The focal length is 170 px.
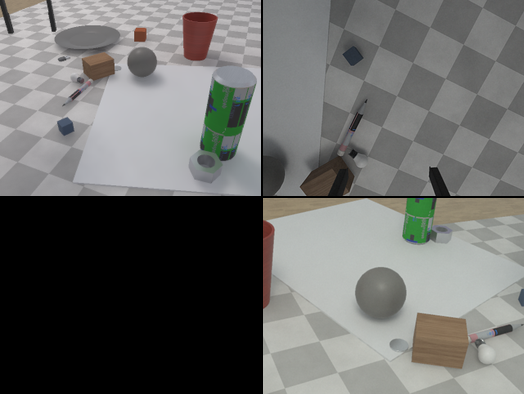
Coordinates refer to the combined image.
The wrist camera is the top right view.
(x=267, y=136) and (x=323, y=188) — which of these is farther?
(x=267, y=136)

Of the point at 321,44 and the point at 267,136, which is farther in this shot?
the point at 267,136

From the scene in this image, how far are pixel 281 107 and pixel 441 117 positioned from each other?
0.849 ft

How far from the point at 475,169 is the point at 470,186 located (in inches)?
1.34

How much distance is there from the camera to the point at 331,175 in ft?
0.83

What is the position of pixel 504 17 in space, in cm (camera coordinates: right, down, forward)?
(16.5, -12.0, 25.6)

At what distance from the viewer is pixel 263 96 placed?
0.27 meters

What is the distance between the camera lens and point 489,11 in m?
0.25

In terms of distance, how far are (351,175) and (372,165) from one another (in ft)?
0.12

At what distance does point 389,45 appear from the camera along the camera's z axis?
0.26 m

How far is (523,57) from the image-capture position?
0.27 metres

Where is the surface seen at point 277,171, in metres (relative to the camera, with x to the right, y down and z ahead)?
(-0.172, 0.109, 0.255)

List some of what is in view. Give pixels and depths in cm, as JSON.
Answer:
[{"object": "block", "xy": [353, 56], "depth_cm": 24.4}, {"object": "bulb", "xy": [358, 158], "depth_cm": 27.4}, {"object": "pen", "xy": [351, 130], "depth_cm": 27.2}]

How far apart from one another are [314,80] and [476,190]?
13.24 inches

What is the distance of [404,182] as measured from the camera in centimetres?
30.3

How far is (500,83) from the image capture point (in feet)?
0.90

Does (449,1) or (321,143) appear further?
(321,143)

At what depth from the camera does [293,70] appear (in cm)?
26.3
